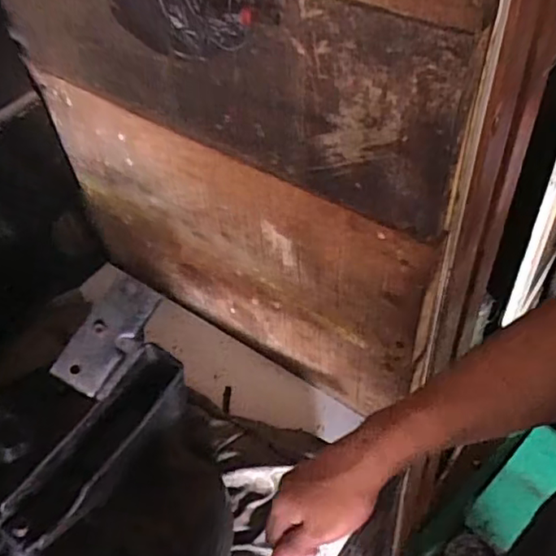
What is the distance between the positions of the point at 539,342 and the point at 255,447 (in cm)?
37.5

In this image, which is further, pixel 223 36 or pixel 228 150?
pixel 228 150

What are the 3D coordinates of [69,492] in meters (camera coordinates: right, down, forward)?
(-0.184, 0.189, 0.518)

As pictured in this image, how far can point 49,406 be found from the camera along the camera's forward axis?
0.619m

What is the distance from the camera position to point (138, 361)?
541 millimetres

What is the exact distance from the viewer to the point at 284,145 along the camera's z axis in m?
0.513

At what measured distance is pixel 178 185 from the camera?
669 mm

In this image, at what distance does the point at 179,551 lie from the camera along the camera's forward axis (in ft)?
1.656

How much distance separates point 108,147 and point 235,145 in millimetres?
226

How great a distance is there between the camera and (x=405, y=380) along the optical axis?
2.112 ft

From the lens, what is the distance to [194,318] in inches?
34.65

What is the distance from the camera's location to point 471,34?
1.126 feet

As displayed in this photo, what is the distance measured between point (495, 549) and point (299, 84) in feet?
3.262

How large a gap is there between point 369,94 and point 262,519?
461 millimetres

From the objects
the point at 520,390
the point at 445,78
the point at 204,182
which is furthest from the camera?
the point at 204,182

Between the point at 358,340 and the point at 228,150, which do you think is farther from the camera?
the point at 358,340

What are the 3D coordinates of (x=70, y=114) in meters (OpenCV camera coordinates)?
(-0.253, -0.200, 0.717)

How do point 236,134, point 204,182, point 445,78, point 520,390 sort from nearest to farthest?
1. point 445,78
2. point 520,390
3. point 236,134
4. point 204,182

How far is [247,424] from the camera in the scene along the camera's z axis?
0.715 meters

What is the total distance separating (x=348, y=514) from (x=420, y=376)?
0.231m

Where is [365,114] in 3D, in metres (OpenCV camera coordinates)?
(0.064, -0.119, 0.428)

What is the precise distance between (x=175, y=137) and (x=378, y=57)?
0.278 meters
